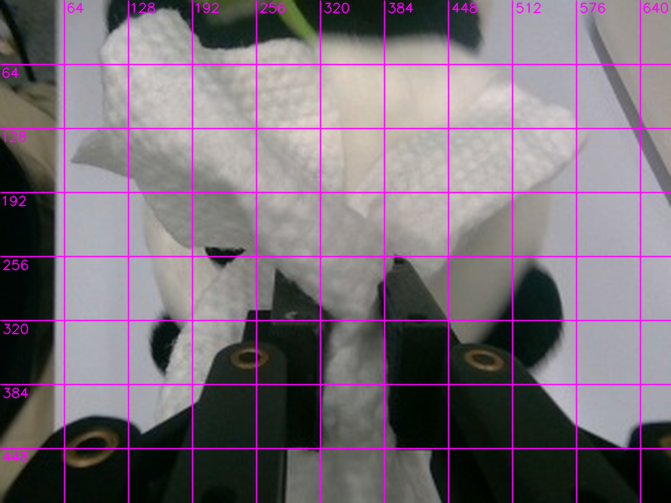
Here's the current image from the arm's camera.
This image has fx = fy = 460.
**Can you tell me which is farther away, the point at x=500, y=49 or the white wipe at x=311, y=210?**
the point at x=500, y=49

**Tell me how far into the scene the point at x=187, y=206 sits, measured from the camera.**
9.2 centimeters

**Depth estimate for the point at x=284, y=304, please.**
8.3 centimeters

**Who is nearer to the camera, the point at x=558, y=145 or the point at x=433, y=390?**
the point at x=433, y=390

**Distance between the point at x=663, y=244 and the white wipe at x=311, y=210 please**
22.6 centimeters

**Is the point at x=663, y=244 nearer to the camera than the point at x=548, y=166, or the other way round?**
the point at x=548, y=166

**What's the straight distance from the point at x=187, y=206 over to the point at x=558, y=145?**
9.5 centimeters

